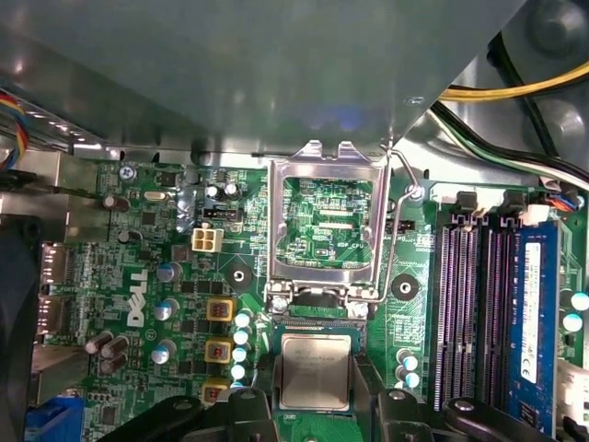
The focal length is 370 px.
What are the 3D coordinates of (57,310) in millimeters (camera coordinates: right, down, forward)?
(-108, 39, 164)

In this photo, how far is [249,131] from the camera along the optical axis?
0.140 meters

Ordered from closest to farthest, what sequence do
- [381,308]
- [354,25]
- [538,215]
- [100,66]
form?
[354,25] → [100,66] → [538,215] → [381,308]

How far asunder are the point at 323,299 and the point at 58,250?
4.86 inches

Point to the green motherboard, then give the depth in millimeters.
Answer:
(155, 304), 163 millimeters

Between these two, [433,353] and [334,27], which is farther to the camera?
[433,353]

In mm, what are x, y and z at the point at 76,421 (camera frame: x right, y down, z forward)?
(-97, 87, 161)

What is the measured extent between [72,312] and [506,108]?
229mm

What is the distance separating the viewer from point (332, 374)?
0.505 feet

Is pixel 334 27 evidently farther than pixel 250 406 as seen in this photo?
No

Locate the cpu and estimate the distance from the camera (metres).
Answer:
(315, 371), 0.155 metres

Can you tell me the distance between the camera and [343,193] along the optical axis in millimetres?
166

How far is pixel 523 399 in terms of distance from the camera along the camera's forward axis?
0.142 metres

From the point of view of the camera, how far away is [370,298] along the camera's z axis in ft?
0.521

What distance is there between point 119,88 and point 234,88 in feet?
0.116

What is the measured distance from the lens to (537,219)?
0.143 metres

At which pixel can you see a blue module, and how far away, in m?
(534, 321), 0.139 m

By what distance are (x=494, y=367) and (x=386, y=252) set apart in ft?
0.219

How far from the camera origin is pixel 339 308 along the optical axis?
16.3 centimetres

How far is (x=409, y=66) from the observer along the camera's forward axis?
8.2cm
